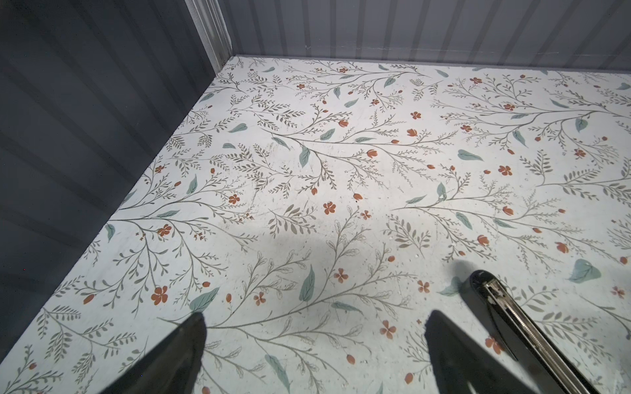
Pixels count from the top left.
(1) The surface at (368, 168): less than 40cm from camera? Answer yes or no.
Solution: Yes.
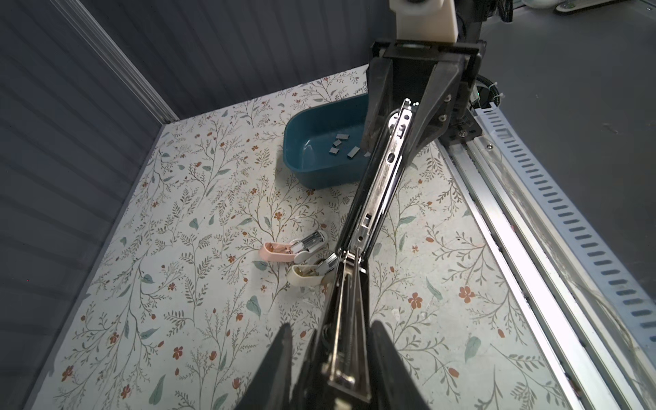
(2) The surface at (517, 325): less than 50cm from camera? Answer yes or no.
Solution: Yes.
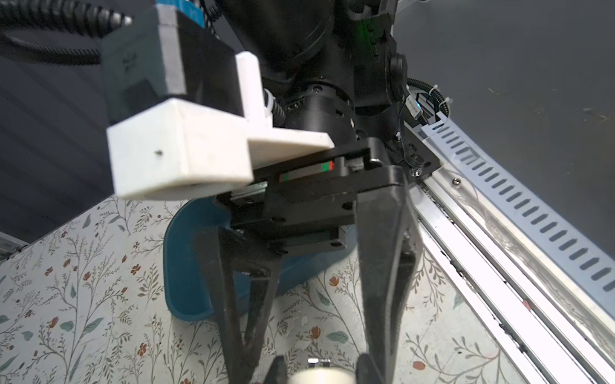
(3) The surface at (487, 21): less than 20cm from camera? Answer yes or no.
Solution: No.
